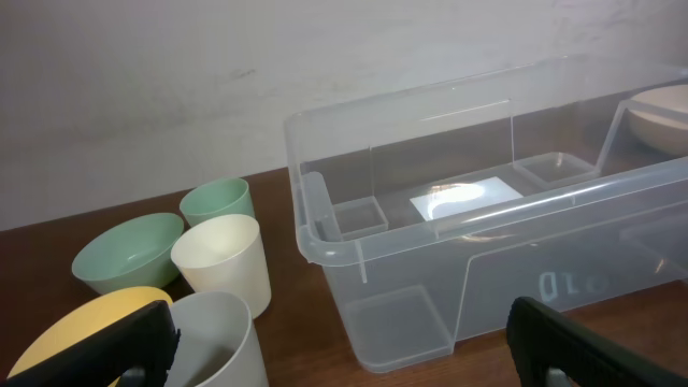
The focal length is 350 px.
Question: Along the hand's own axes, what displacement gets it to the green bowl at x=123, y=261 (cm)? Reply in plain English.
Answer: The TCP reaches the green bowl at x=123, y=261 after a tool-frame translation of 27.8 cm left, 19.5 cm down and 28.1 cm forward.

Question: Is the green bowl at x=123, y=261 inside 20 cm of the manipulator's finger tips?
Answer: No

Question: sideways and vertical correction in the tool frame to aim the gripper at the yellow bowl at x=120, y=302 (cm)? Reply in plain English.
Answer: It's 20.4 cm left and 15.5 cm down in the gripper's frame.

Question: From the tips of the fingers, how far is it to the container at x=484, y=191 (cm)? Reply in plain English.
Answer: It's 39.7 cm.

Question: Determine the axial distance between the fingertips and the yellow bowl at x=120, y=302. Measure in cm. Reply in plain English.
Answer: 16.8 cm along the approach axis.

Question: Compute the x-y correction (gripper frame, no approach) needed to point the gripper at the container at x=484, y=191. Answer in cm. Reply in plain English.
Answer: In the gripper frame, pointing the fingers straight at the container at x=484, y=191 calls for a shift of 17.8 cm right and 12.2 cm down.

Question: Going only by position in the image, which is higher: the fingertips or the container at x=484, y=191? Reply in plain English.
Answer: The container at x=484, y=191 is higher in the image.

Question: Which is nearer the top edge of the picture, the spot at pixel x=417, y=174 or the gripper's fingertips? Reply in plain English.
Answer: The spot at pixel x=417, y=174 is closer to the top edge than the gripper's fingertips.

